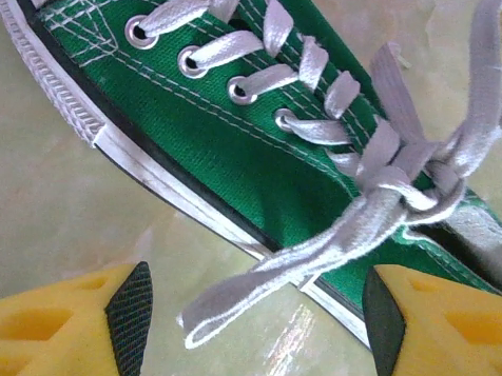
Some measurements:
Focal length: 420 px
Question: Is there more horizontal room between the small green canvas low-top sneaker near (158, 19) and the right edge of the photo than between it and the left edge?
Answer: Yes

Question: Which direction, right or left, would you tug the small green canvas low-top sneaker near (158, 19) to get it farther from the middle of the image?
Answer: Left

